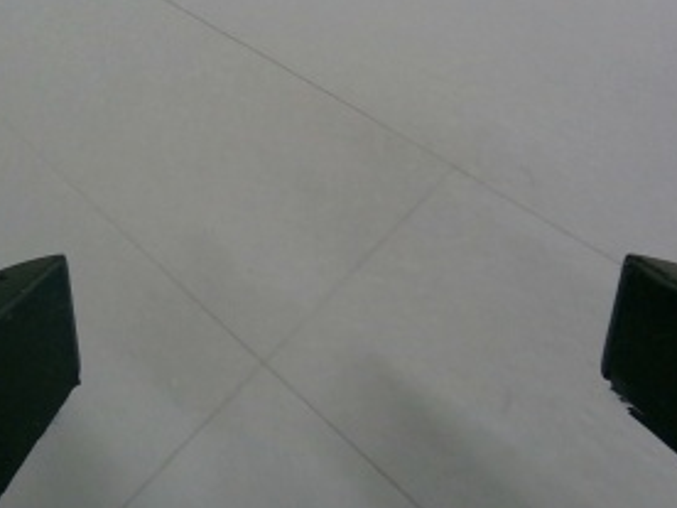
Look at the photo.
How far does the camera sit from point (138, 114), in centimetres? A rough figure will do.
~20 centimetres
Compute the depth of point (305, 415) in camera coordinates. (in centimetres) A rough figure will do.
~15 centimetres
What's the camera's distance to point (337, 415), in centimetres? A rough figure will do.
~15 centimetres
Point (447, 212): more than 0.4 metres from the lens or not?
no
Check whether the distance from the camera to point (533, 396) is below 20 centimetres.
yes
